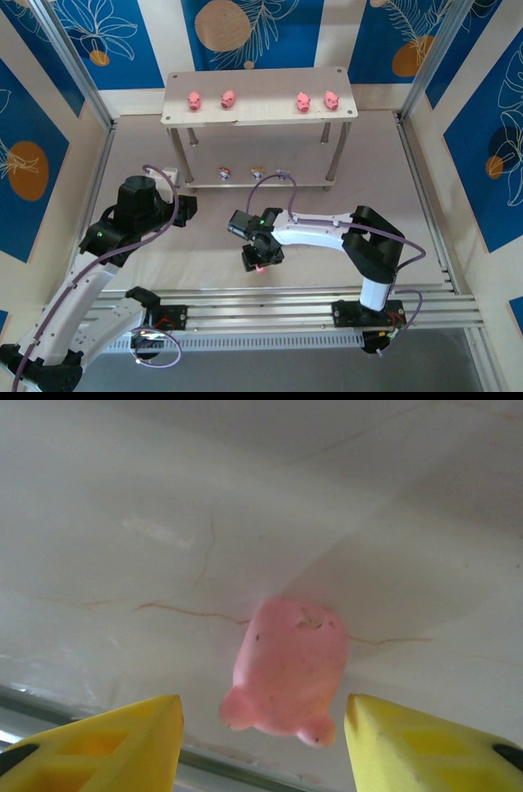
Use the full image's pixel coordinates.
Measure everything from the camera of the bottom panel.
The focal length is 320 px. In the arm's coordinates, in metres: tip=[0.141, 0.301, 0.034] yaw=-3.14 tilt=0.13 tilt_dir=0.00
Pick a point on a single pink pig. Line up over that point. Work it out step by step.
Single pink pig: pixel (286, 677)
Spot straight below the gripper: (264, 710)
Error right in the picture ≈ 0.006 m
Error up in the picture ≈ 0.013 m
Picture right, in the arm's axes = (cos(yaw), sin(yaw)) = (cos(-3.14), sin(-3.14)) = (-1.000, -0.002)
Picture up, in the arm's axes = (-sin(yaw), cos(yaw)) = (0.002, -1.000)
Move = error right × picture right + error up × picture up = 0.006 × (-1.000, -0.002) + 0.013 × (0.002, -1.000) = (-0.006, -0.013) m
Goal = tip + move = (0.141, 0.301) + (-0.006, -0.013) = (0.135, 0.288) m
Distance to move = √((-0.006)² + (-0.013)²) = 0.014 m
Lined up already (within 0.02 m)? 0.014 < 0.02, so yes
